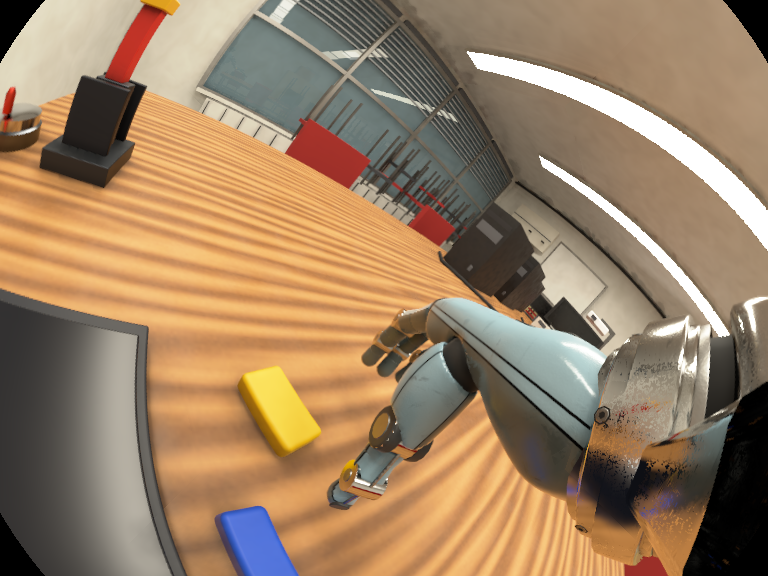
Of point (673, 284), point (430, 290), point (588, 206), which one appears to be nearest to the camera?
point (430, 290)

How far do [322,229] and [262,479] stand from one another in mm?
517

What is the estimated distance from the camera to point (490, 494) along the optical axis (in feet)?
0.86

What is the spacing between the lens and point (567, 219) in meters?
5.57

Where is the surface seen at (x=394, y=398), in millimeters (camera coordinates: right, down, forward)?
(5, 48, 111)

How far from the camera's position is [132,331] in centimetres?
12.5

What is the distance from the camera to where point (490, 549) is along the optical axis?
183 millimetres

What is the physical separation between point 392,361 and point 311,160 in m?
1.38

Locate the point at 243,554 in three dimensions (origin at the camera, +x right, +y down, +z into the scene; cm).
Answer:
(-7.2, 13.6, 7.4)

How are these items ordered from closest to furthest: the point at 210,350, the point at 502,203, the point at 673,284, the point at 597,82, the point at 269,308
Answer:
the point at 210,350
the point at 269,308
the point at 597,82
the point at 673,284
the point at 502,203

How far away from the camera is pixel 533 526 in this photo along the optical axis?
0.24 m

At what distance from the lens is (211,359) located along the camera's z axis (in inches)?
7.31

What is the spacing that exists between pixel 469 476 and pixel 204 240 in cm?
45.0

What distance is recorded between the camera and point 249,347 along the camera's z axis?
22.5 centimetres

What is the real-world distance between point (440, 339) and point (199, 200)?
0.40m

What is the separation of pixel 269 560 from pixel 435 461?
8.99 inches

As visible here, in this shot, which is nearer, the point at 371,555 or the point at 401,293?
the point at 371,555

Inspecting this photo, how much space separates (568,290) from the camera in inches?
211.69

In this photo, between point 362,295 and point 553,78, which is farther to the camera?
point 553,78

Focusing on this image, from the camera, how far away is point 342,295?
0.42 meters

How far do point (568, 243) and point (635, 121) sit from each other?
4684 mm

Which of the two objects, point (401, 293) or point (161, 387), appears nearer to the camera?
point (161, 387)

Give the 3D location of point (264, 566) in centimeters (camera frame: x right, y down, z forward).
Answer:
(-6.2, 14.4, 7.4)
